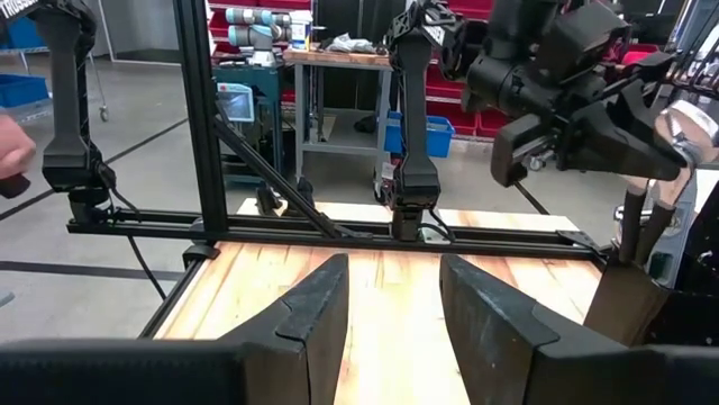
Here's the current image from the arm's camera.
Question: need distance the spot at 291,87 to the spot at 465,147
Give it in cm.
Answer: I get 204.1 centimeters.

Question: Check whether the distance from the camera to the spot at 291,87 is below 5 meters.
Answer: yep

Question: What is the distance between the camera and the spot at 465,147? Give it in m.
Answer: The depth is 3.881 meters.

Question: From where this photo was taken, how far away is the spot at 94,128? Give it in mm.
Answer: Looks like 3705 millimeters.

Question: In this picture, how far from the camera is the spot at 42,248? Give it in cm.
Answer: That's 196.2 centimeters.

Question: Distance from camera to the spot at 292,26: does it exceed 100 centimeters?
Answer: yep

